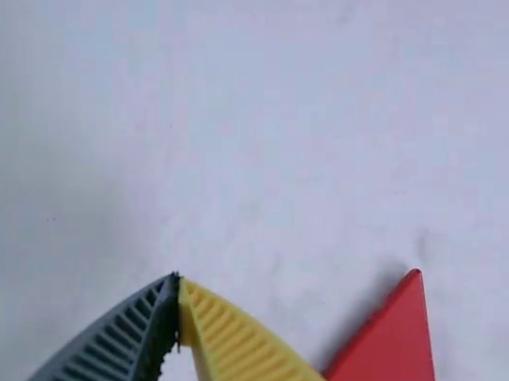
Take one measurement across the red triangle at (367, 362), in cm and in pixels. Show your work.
Physical span ≈ 3.8 cm
Opposite edges: (327, 367), (432, 354)
Span in pixels = √((432 − 327)² + (367 − 354)²) = 106 px
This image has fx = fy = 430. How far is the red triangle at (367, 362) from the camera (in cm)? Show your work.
Distance from the camera = focal length × physical span / span in pixels = 430 × 3.8 / 106 = 15.4 cm
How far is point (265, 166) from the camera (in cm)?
18.3
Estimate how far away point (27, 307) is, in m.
0.168
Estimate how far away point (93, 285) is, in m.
0.170
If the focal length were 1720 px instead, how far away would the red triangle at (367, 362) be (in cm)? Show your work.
Distance from the camera = focal length × physical span / span in pixels = 1720 × 3.8 / 106 = 61.7 cm
